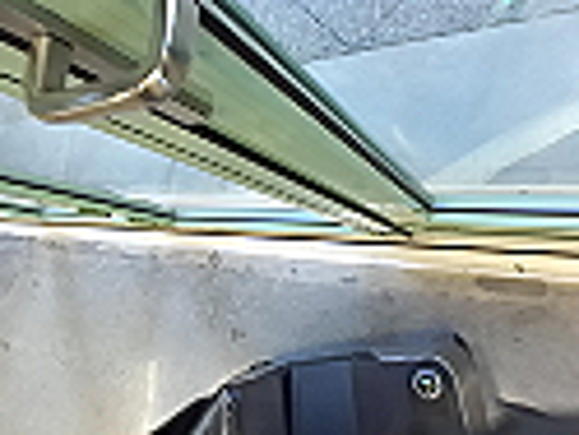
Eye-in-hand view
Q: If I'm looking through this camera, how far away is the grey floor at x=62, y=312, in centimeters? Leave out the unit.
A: 194.0
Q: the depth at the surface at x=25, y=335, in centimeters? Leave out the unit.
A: 205.2
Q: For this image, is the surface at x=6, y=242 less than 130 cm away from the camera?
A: no
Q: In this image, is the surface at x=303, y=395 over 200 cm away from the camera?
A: no
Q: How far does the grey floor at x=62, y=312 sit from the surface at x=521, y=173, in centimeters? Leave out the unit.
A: 193.5
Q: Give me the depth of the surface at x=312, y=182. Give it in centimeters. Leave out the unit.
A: 63.4
